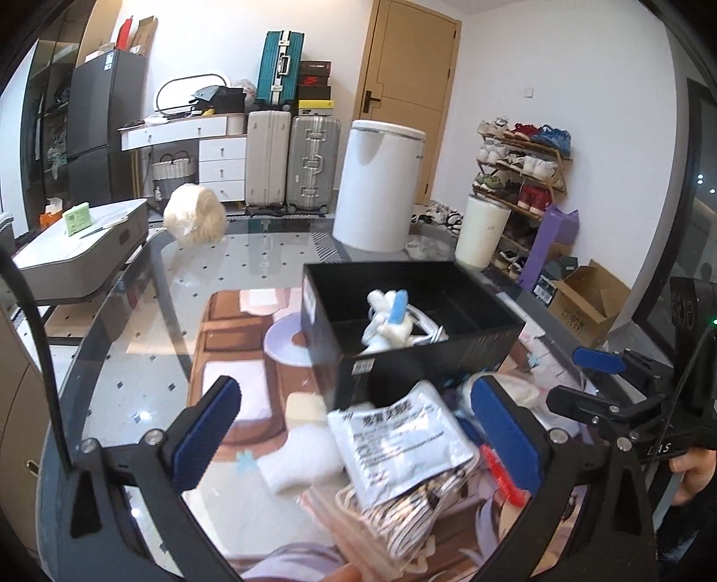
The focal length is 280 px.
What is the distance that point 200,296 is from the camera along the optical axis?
0.984 ft

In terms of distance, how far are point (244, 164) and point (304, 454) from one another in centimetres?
198.1

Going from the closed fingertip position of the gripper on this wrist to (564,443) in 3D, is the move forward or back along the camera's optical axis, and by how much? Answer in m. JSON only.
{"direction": "back", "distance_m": 0.074}

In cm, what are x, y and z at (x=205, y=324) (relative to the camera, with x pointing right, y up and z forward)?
(-16.0, -2.8, 26.1)

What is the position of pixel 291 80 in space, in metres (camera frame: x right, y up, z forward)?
(-0.447, 1.494, 1.420)

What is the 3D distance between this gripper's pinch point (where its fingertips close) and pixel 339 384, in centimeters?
4.3

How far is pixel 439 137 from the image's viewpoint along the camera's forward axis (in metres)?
2.33

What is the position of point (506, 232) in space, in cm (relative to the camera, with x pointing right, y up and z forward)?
(99.4, 43.6, 160.4)

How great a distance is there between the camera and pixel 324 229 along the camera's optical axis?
1.792 ft

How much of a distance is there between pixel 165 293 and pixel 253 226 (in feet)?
0.87

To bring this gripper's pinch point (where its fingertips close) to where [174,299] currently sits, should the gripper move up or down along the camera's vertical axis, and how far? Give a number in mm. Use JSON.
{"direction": "up", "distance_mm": 32}

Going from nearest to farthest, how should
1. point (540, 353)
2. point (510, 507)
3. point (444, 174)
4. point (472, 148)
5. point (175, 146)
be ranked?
point (510, 507), point (540, 353), point (175, 146), point (472, 148), point (444, 174)

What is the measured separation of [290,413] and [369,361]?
85mm

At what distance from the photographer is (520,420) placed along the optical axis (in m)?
0.07

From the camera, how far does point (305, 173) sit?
5.899 feet

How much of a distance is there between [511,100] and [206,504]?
2.49 meters

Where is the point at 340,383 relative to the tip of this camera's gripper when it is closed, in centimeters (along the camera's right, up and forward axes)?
(-1.0, -1.9, 3.6)

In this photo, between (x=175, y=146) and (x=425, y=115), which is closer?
(x=175, y=146)

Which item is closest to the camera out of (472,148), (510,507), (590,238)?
(510,507)

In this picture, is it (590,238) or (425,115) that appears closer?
(590,238)

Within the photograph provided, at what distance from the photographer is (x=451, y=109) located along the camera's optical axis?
2122 mm

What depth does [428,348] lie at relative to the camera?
0.18 m

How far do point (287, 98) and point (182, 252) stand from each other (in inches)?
67.70

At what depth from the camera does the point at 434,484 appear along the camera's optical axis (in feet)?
0.45

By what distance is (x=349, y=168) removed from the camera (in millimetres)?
434

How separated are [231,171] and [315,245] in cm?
165.2

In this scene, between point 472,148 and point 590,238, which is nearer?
point 590,238
